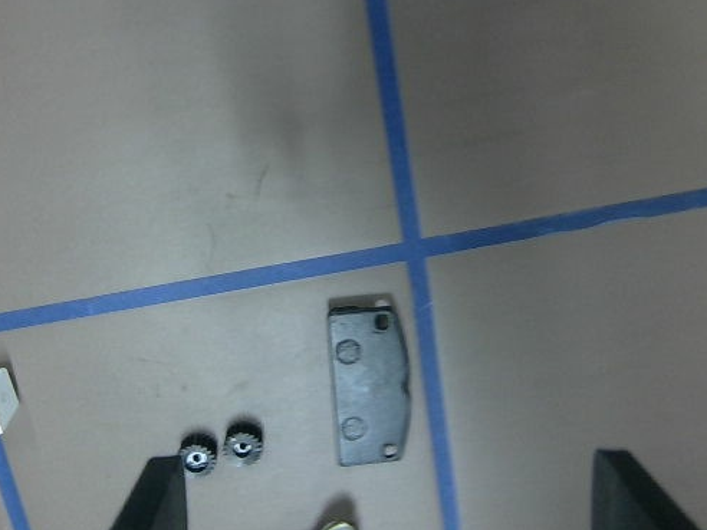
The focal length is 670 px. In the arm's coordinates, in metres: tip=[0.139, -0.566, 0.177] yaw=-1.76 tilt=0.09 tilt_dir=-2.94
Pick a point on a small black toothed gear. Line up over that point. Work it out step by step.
Small black toothed gear: pixel (200, 447)
Going straight down, the gripper lands at: (346, 268)
Offset right in the image ≈ -0.081 m
Offset up in the image ≈ -0.097 m
Image right, in the arm's axes = (cos(yaw), sin(yaw)) = (cos(-1.76), sin(-1.76)) = (-0.188, -0.982)
Image up, in the arm's axes = (-sin(yaw), cos(yaw)) = (0.982, -0.188)
Move = offset right · image right + offset up · image up = -0.081 · (-0.188, -0.982) + (-0.097) · (0.982, -0.188) = (-0.080, 0.098) m
New position = tip + move = (0.139, -0.566) + (-0.080, 0.098) = (0.059, -0.468) m
Length of the move = √((-0.080)² + 0.098²) = 0.127 m
Lined up already (within 0.02 m)? 0.127 ≥ 0.02, so no
